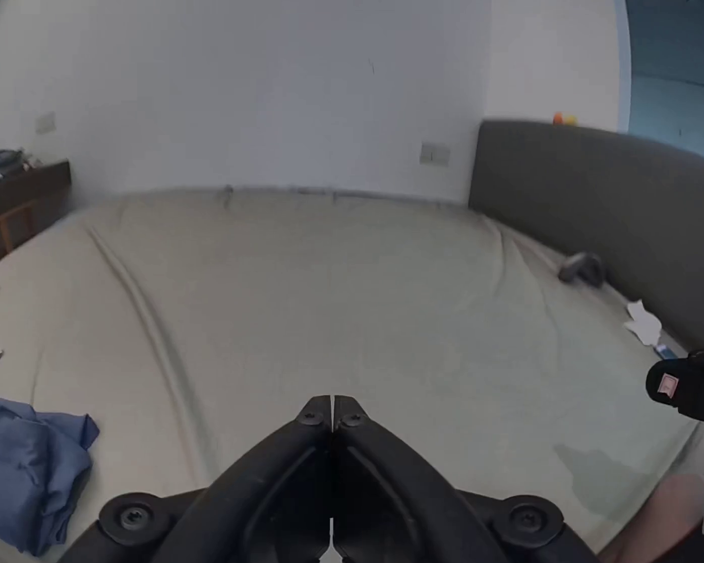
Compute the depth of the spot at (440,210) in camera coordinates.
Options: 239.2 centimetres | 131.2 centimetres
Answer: 131.2 centimetres
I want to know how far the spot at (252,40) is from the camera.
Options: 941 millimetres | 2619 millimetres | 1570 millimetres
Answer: 941 millimetres
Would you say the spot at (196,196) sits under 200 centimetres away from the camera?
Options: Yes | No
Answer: Yes
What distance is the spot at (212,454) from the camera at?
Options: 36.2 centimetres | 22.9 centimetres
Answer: 22.9 centimetres
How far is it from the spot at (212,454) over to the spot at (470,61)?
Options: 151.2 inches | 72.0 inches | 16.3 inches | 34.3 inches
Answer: 72.0 inches
